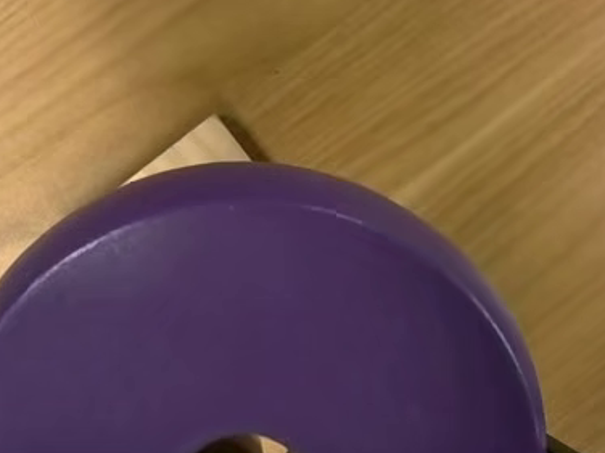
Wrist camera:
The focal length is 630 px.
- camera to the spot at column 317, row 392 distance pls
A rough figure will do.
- Around 0.07m.
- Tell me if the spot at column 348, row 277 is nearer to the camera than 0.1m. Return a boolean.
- True
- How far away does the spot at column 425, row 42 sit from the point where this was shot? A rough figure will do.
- Around 0.28m.
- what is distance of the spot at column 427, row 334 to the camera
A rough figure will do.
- Around 0.07m.
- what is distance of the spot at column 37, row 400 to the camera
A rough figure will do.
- Around 0.07m.
